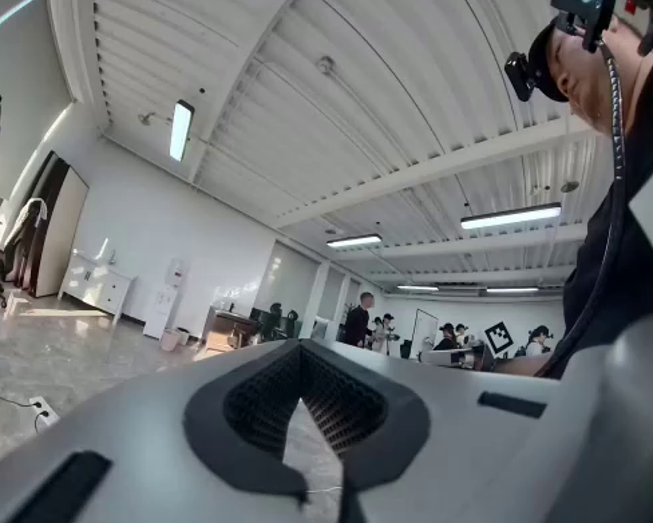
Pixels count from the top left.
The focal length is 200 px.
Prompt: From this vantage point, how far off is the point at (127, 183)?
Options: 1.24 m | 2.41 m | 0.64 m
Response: 2.41 m

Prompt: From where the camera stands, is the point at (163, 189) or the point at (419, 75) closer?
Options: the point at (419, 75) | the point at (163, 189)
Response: the point at (419, 75)

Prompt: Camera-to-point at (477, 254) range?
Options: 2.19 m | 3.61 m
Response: 3.61 m

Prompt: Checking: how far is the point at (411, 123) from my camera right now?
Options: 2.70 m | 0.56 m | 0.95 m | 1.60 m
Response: 1.60 m

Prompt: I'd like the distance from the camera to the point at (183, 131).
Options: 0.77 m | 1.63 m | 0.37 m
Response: 1.63 m

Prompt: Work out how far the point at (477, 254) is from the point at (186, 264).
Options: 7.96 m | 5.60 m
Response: 5.60 m

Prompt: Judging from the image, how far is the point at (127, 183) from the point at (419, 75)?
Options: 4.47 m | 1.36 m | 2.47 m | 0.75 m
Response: 4.47 m

